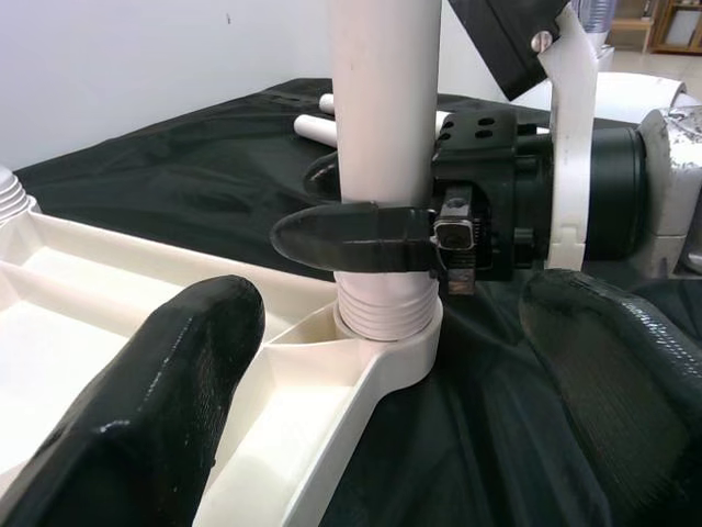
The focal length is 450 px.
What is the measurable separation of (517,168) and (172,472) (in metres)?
0.139

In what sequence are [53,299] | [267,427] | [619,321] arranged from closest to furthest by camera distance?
[619,321]
[267,427]
[53,299]

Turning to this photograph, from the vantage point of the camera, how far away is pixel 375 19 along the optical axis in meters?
0.148

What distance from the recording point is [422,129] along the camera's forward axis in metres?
0.167

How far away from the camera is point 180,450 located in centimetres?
6.3

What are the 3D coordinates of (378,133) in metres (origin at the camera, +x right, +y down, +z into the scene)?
(0.009, -0.047, 0.165)

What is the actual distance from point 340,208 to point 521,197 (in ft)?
0.213

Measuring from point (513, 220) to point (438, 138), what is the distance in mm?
48

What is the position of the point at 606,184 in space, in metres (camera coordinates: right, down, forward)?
(0.082, -0.025, 0.146)

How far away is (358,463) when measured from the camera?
0.219 metres

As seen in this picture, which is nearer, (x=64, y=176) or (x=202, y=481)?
(x=202, y=481)

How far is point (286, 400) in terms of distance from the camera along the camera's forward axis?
0.755 ft

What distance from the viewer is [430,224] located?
0.511 feet

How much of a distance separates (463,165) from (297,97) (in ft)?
2.171

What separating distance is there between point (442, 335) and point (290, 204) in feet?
0.709

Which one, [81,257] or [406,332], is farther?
[81,257]

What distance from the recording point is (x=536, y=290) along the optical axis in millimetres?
95

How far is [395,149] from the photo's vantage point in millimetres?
167

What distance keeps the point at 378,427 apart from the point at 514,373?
87 millimetres

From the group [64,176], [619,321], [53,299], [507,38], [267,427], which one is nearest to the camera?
[619,321]

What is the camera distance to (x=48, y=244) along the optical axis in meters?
0.347

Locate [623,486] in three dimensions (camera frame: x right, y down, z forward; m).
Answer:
(0.041, 0.035, 0.069)
